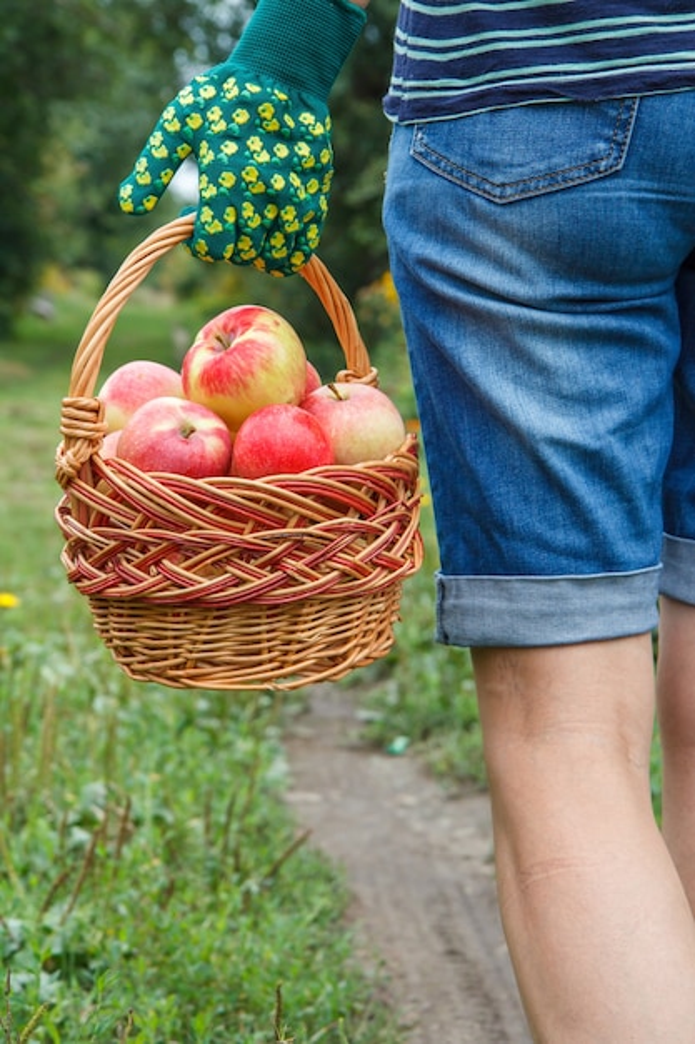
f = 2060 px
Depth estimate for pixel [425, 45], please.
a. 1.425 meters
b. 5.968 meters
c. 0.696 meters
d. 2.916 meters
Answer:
a
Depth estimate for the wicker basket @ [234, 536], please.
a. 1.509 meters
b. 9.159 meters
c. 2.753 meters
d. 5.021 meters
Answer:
a
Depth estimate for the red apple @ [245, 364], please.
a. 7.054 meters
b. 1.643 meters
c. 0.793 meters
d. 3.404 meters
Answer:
b
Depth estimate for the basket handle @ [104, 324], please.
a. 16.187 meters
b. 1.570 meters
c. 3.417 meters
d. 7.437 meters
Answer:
b
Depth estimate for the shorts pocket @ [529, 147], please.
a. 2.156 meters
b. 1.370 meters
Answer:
b
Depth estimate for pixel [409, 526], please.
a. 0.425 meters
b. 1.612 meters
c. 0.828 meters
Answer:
b
